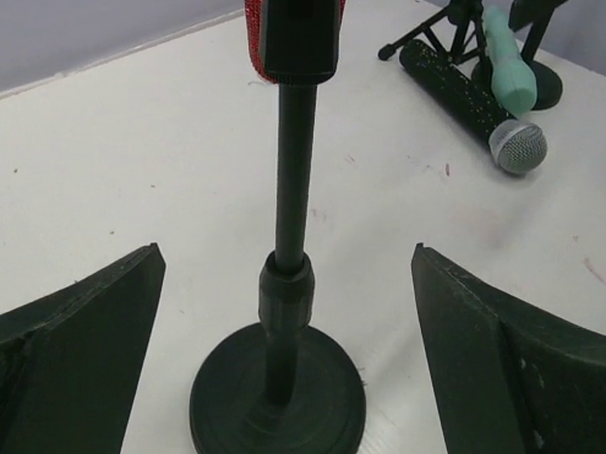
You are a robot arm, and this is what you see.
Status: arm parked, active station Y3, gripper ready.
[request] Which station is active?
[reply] Y3
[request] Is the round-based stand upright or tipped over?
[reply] upright
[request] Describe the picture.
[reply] A black stand with a round base is on a white table between two dark gripper fingers, with a black microphone and a green object on a small tripod behind it.
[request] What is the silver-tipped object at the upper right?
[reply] a black microphone
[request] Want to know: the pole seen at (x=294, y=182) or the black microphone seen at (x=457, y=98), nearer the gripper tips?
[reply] the pole
